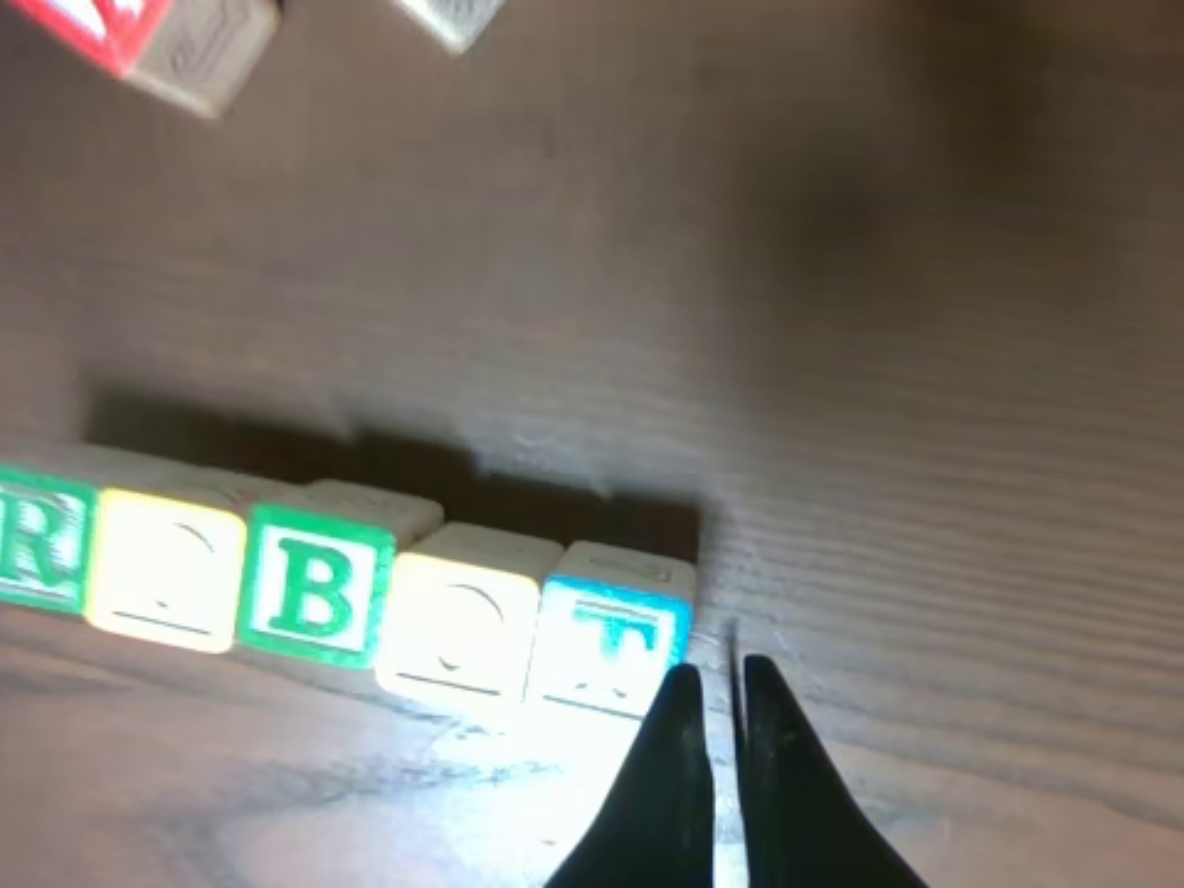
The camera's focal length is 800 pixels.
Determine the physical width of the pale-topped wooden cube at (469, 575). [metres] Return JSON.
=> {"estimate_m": 0.030}
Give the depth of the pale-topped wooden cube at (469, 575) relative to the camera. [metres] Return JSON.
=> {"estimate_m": 0.159}
